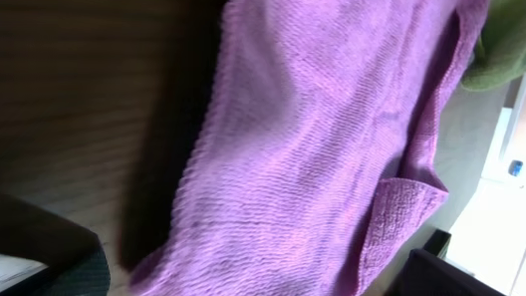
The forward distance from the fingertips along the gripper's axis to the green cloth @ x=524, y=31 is twenty-six centimetres.
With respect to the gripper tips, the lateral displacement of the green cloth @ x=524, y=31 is twenty-seven centimetres right.
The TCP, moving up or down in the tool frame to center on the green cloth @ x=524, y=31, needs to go four centimetres up.
